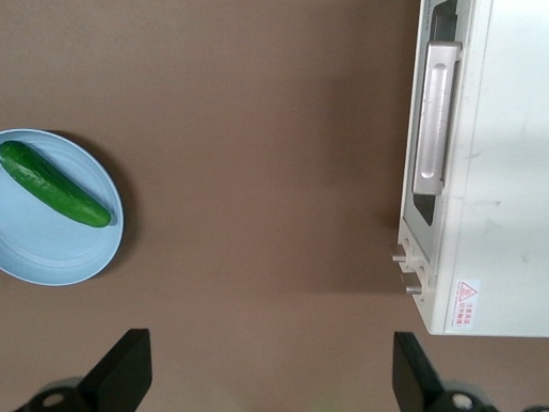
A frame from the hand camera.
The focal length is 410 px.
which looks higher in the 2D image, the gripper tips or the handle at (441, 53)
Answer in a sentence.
The handle at (441, 53) is higher in the 2D image.
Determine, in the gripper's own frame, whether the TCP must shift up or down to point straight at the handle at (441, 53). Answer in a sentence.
In the end effector's frame, the vertical direction toward the handle at (441, 53) is up.
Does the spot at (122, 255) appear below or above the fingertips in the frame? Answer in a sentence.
In the frame, the spot at (122, 255) is above the fingertips.
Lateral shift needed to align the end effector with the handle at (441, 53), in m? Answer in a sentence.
Relative to the jaws, the side-to-side position of the handle at (441, 53) is 0.12 m to the right.
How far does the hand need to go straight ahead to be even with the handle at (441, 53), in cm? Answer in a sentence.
The gripper's remaining advance to be level with the handle at (441, 53) is 21 cm.
